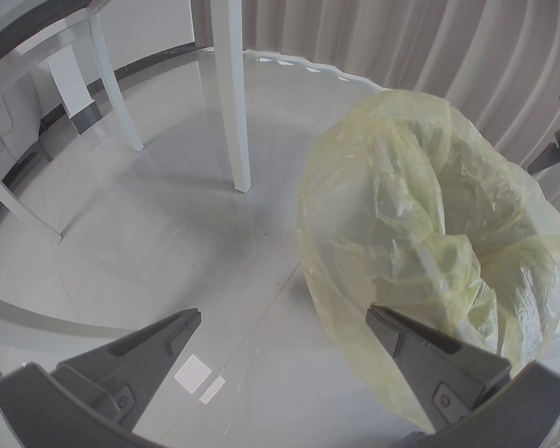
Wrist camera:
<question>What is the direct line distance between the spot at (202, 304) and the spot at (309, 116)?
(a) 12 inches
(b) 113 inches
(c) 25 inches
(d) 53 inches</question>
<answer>(c) 25 inches</answer>
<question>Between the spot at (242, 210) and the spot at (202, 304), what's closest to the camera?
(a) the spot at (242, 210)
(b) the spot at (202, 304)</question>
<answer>(b) the spot at (202, 304)</answer>
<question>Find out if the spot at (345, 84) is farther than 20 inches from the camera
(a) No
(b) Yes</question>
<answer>(b) Yes</answer>
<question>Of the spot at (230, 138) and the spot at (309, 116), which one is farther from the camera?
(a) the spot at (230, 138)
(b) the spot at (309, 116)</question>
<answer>(b) the spot at (309, 116)</answer>
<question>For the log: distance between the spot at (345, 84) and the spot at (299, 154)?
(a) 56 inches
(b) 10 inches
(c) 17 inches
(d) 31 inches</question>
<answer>(d) 31 inches</answer>
